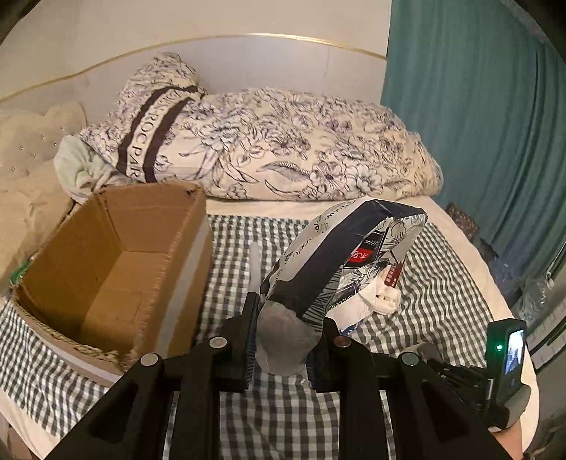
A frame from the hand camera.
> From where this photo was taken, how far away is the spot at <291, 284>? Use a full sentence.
The range from the camera to the spot at <291, 284> is 8.6 cm.
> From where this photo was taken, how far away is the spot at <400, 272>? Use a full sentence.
The range from the camera to the spot at <400, 272> is 38.4 cm.
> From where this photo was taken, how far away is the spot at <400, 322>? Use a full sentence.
The range from the camera to the spot at <400, 322> is 31.9 cm.
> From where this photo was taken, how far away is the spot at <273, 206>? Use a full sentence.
The range from the camera to the spot at <273, 206> is 58.3 cm.
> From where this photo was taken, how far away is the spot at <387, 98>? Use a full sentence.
The range from the camera to the spot at <387, 98> is 109.3 cm.
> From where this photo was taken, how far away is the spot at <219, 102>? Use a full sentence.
The range from the camera to the spot at <219, 102> is 73.3 cm.
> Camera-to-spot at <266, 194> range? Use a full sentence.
In camera coordinates, the spot at <266, 194> has a depth of 57.3 cm.
